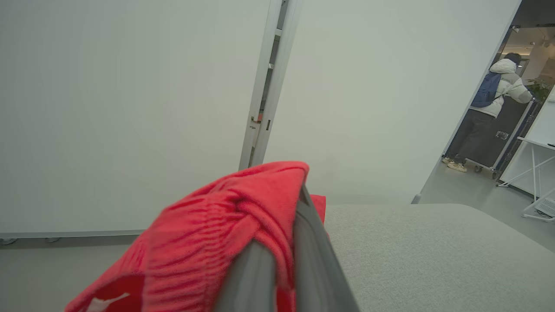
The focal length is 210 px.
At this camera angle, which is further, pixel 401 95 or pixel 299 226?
pixel 401 95

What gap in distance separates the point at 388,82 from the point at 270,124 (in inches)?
18.77

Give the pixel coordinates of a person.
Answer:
(489, 108)

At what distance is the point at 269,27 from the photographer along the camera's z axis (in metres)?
0.577

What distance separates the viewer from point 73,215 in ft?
1.964

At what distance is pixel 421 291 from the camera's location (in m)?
0.342

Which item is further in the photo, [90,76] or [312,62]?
[312,62]

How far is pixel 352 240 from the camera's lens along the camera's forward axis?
43.0 centimetres

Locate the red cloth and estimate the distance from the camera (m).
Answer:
(243, 225), 0.069 m

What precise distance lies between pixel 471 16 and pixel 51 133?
1435 mm

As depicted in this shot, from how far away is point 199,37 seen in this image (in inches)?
20.87

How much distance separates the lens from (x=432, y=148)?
1047mm

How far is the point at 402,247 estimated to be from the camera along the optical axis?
0.448 metres

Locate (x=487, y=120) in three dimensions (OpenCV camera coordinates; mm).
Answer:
(2800, -476, 2726)

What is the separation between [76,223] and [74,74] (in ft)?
1.439

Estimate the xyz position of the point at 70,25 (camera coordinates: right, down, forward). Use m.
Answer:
(-0.447, -0.283, 0.430)

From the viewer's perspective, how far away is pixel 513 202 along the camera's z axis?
2411 millimetres

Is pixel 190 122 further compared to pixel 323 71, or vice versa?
pixel 323 71

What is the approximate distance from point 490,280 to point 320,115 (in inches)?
23.39
